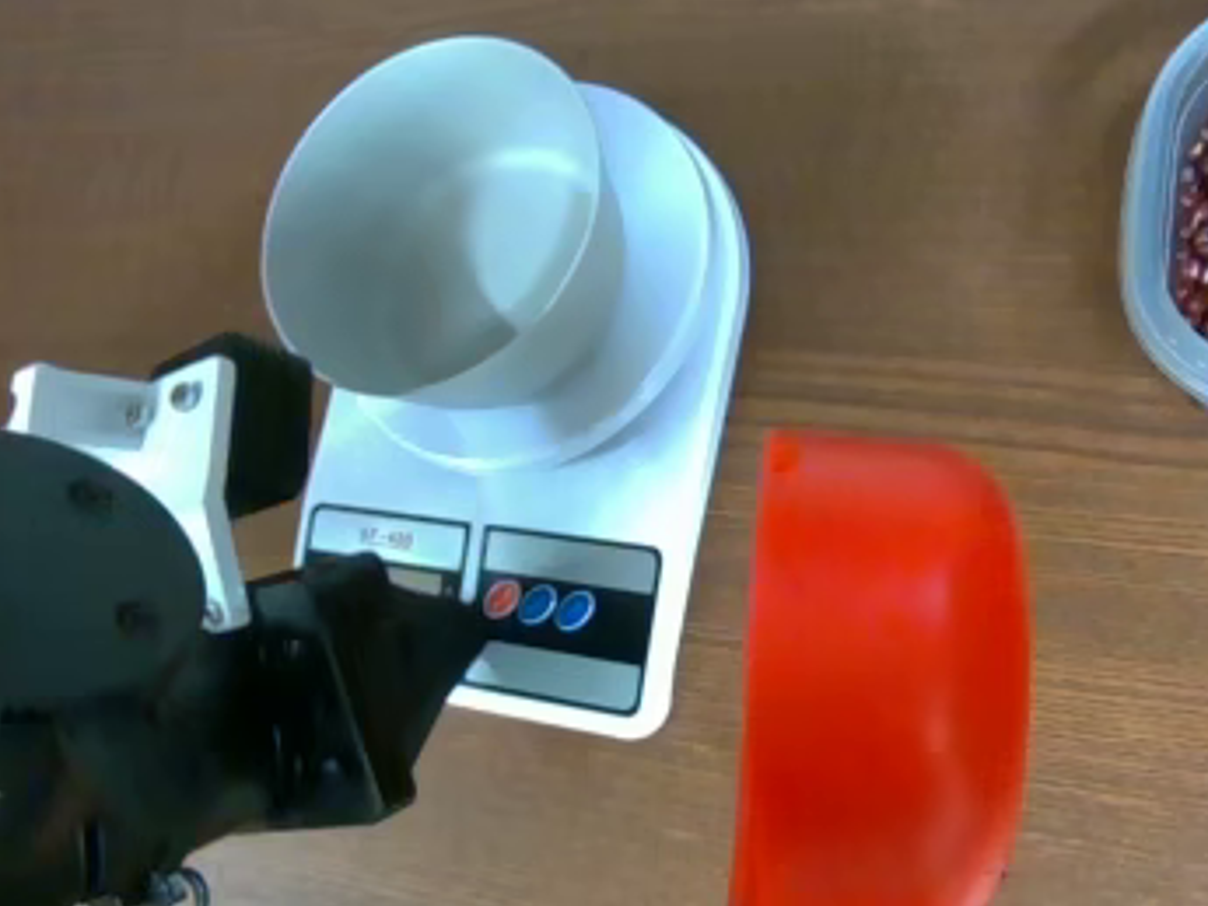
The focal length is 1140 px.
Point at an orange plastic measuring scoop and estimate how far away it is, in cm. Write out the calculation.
Position in the image: (884, 732)
Opposite edges: (746, 702), (1026, 720)
Size in the image = sqrt((1026 - 746)^2 + (720 - 702)^2) = 281 px
Actual size: about 2.5 cm
Depth = focal length * actual size / size in the image = 1140 * 2.5 / 281 = 10.1 cm
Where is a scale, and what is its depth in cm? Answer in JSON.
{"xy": [519, 505], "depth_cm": 39.0}
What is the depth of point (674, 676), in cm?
38.3
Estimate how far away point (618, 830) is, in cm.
37.9
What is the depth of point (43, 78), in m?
0.551
